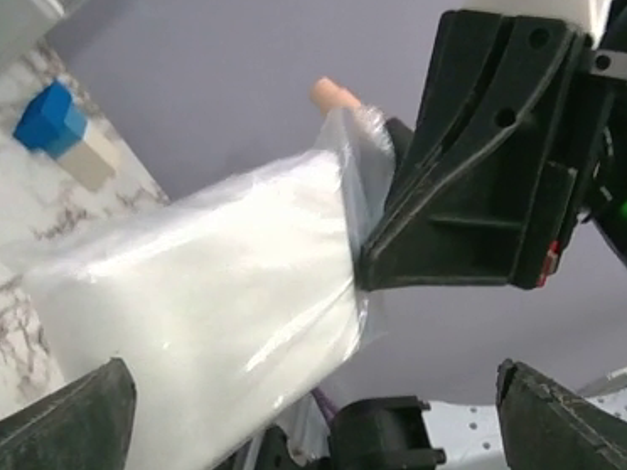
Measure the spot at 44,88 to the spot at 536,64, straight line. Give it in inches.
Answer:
17.4 in
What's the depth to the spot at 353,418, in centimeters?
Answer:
48.9 cm
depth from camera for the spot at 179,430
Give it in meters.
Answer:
0.154 m
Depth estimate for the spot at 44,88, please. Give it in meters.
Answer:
0.559 m
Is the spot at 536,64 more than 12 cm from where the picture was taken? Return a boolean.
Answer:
True
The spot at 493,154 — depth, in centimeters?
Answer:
25.0 cm
